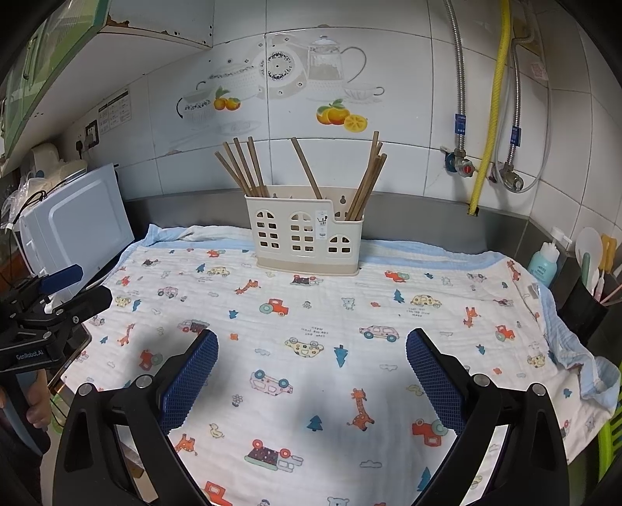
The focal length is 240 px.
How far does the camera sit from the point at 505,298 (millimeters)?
347 millimeters or so.
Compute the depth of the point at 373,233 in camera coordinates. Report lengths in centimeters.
Close to 50.7 centimeters.
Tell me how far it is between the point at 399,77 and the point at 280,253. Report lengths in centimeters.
That's roughly 41.6 centimeters.
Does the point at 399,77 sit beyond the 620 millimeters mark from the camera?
No
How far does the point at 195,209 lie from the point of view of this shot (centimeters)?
Depth: 53.6 centimeters.
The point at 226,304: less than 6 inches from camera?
No
